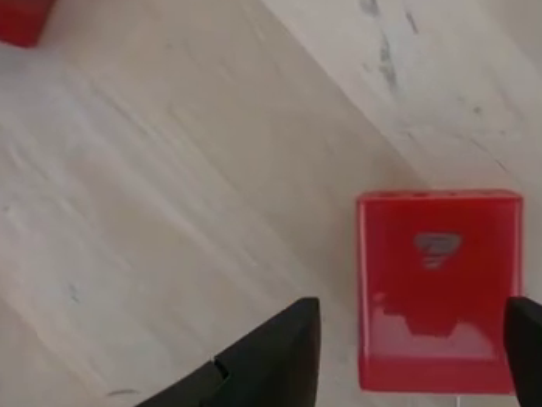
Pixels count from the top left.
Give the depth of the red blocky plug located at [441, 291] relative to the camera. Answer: About 128 mm.
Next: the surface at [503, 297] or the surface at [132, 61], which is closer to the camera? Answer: The surface at [503, 297].
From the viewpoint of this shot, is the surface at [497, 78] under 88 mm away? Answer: No.
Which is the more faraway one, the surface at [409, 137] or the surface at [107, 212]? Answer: The surface at [107, 212].
